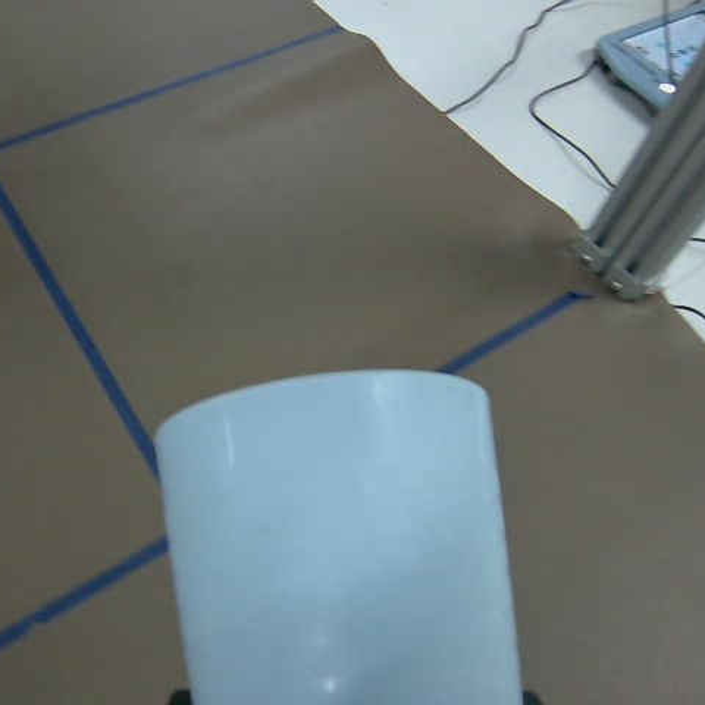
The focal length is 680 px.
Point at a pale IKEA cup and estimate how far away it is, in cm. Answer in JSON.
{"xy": [331, 500], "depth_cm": 11.0}
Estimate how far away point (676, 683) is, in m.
0.389
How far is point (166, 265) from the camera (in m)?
0.537
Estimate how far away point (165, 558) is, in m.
0.412
